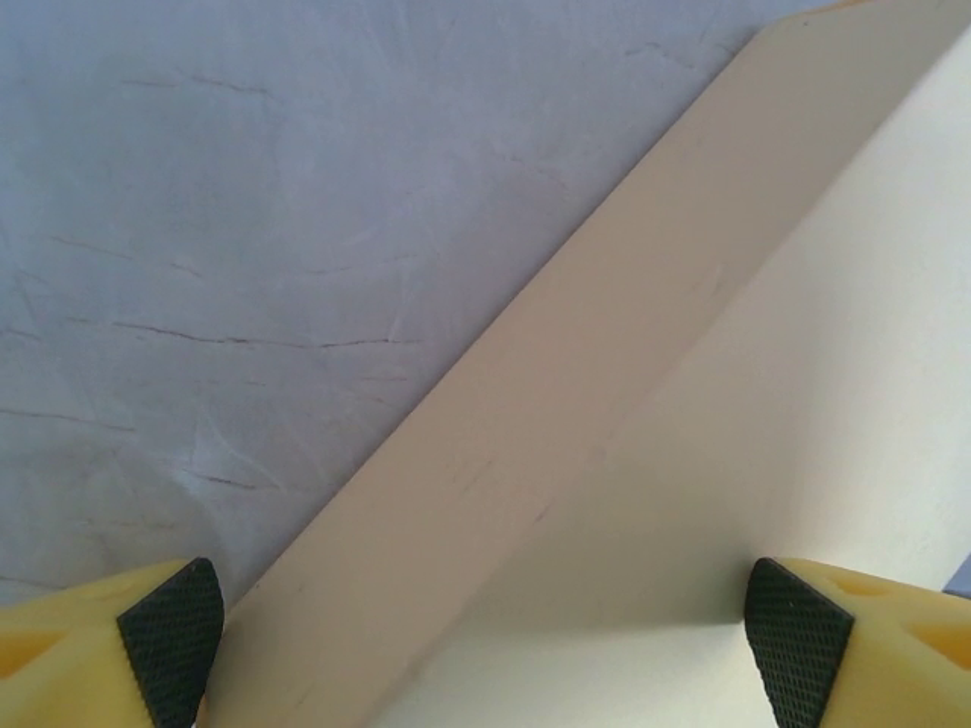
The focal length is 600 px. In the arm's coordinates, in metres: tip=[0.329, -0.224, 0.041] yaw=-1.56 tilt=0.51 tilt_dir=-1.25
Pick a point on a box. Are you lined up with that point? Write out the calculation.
Box: pixel (607, 395)
Where the gripper would land: (482, 591)
Error right in the image ~ 0.012 m
Error up in the image ~ 0.034 m
Image right, in the arm's axes = (cos(yaw), sin(yaw)) = (cos(-1.56), sin(-1.56)) = (0.011, -1.000)
Image up, in the arm's axes = (-sin(yaw), cos(yaw)) = (1.000, 0.011)
Move = error right * image right + error up * image up = 0.012 * (0.011, -1.000) + 0.034 * (1.000, 0.011) = (0.034, -0.012) m
Goal = tip + move = (0.329, -0.224) + (0.034, -0.012) = (0.363, -0.236) m
Length of the move = sqrt(0.034**2 + (-0.012)**2) = 0.036 m
Lined up (within 0.02 m)? 0.036 >= 0.02, so no
